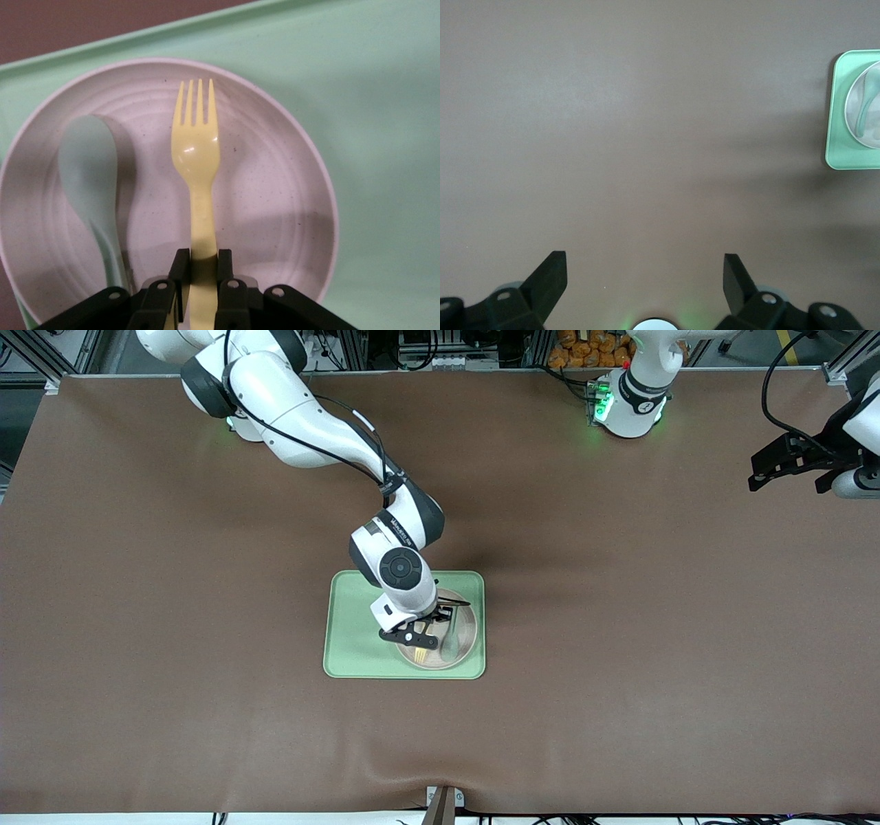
Depth estimate for the muted green spoon located at (89, 172), please. Report lengths in mm. Answer in a sentence.

Along the camera's viewing axis, the muted green spoon located at (89, 172) is 152 millimetres out.

Depth estimate for the plate located at (276, 178), please. Report lengths in mm. Answer in a sentence.

Along the camera's viewing axis, the plate located at (276, 178) is 166 millimetres out.

Depth estimate for the surface at (421, 94), please. Report lengths in mm. Answer in a sentence.

Along the camera's viewing axis, the surface at (421, 94) is 158 millimetres out.

